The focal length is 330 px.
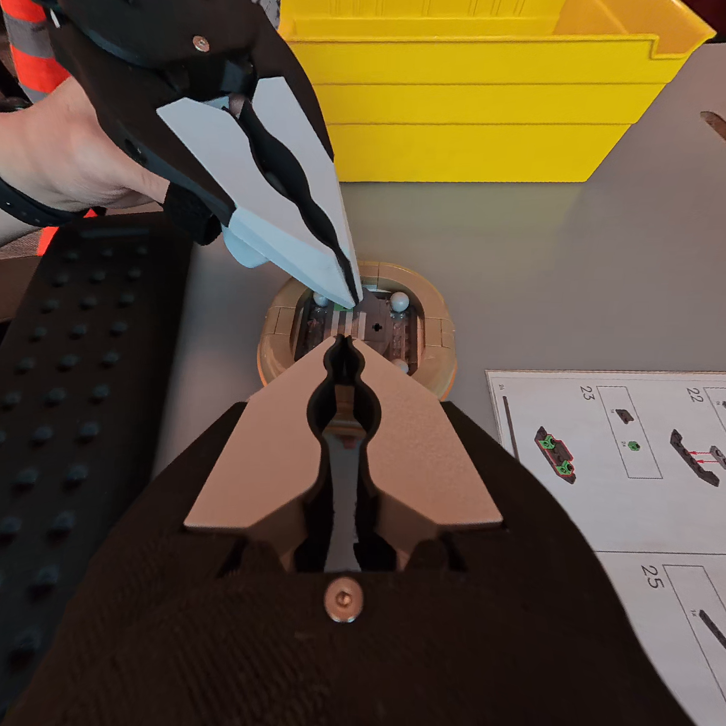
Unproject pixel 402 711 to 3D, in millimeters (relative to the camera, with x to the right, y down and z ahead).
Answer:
(5, 42, 40)

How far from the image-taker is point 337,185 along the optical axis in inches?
6.12

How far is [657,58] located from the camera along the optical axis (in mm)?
221

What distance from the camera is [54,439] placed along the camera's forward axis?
162 mm

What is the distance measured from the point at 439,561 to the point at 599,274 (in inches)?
10.83

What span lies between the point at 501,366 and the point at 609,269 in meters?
0.128

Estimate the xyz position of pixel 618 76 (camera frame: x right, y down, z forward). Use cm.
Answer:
(16.8, -18.9, 23.0)

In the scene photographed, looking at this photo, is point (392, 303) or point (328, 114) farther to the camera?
point (328, 114)

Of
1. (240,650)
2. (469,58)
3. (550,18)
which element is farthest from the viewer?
(550,18)

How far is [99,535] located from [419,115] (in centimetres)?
32.1

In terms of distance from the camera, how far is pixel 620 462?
0.622ft

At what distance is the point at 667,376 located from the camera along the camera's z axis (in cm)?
21.7

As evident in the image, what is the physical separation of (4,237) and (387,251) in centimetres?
25.7

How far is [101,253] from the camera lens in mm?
225

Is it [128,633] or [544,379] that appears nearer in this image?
[128,633]

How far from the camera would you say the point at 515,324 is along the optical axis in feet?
0.764

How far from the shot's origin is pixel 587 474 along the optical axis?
18.6 cm

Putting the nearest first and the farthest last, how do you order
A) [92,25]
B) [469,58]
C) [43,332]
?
[92,25] < [43,332] < [469,58]

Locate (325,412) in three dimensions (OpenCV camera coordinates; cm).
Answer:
(-1.2, 1.6, 10.4)

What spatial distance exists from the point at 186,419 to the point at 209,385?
24 millimetres

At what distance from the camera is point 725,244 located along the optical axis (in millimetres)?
275

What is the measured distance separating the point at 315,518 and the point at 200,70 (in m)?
0.168
